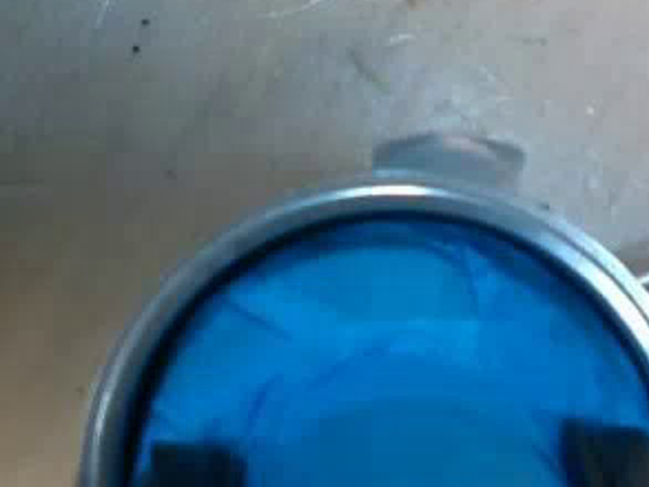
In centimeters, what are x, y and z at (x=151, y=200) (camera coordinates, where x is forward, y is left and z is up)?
(14.2, 1.8, 0.5)

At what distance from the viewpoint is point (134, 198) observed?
0.467 ft

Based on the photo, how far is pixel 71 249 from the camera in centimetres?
14.2

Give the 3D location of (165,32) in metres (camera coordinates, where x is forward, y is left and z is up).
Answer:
(0.141, 0.017, 0.022)

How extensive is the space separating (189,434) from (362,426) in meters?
0.020

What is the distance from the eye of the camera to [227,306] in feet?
0.395

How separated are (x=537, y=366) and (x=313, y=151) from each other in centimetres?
4.0

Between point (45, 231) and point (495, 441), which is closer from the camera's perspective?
point (495, 441)

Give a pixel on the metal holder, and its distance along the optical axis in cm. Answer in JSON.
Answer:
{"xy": [293, 229], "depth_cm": 12.2}

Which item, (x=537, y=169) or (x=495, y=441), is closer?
(x=495, y=441)

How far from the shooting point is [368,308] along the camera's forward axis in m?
0.116

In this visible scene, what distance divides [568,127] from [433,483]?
0.066 m

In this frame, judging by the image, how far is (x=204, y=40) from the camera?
142mm

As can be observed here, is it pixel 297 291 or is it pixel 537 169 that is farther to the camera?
pixel 537 169

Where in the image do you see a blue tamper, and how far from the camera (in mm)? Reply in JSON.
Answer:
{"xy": [382, 357], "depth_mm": 112}

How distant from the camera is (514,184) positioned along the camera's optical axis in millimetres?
144

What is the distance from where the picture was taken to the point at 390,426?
0.101m

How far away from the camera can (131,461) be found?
0.403 ft
